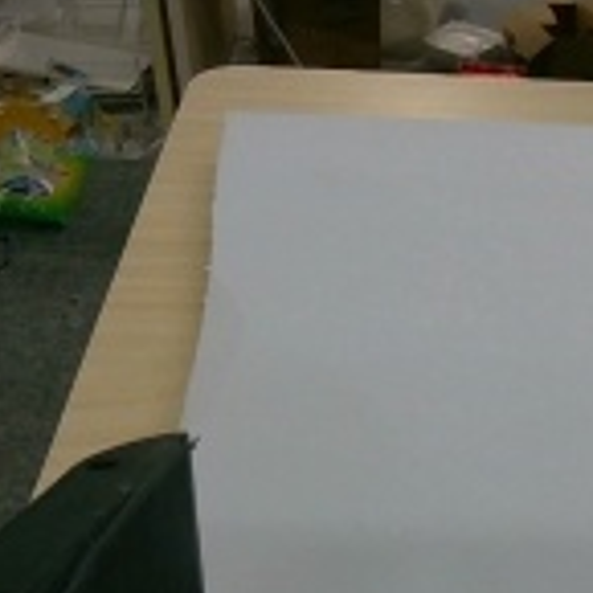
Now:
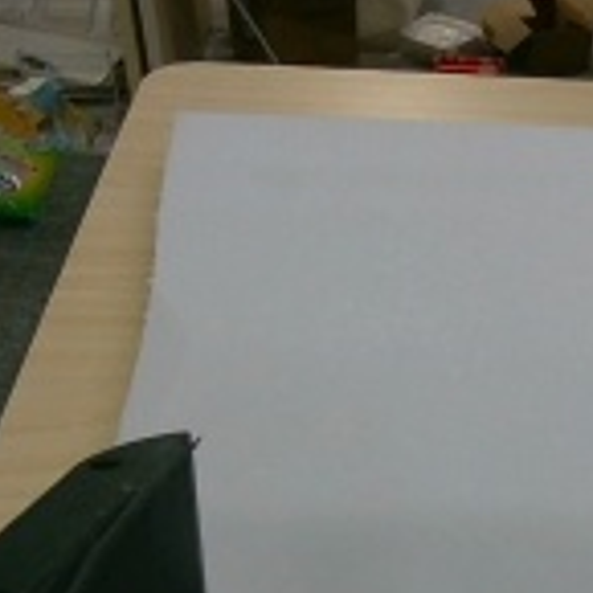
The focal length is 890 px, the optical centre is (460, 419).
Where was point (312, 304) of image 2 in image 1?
[359, 291]
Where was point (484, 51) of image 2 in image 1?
[506, 58]
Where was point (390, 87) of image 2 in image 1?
[425, 90]
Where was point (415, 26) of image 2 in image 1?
[437, 34]
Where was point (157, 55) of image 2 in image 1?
[185, 63]
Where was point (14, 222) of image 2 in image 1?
[45, 227]
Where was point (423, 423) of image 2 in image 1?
[465, 400]
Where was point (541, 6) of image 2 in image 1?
[562, 14]
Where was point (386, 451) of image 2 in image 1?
[431, 426]
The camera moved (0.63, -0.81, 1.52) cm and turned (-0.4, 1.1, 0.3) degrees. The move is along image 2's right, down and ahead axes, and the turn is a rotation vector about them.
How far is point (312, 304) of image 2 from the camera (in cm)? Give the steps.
Same point in image 1: (359, 291)
Lens distortion: small
Corrected for the turn = (359, 291) rotated by (0.4, -1.1, -0.3) degrees = (341, 285)
Shift in x = 341 - 312 = 29 px
Pixels from centre = 341 - 460 = -119 px
Depth = (focal length × move right - pixels from centre × move ahead) / shift = (890 × 0.63 - (-119) × 1.52) / 29 = (560.7 - (-180.88)) / 29 = 741.58 / 29 = 25.6 cm
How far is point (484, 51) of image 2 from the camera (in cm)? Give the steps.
Same point in image 1: (506, 58)
Lens distortion: small
Corrected for the turn = (506, 58) rotated by (0.4, -1.1, -0.3) degrees = (487, 51)
Shift in x = 487 - 484 = 3 px, too small to triangulate
Depth by eye ≈ 199.5 cm
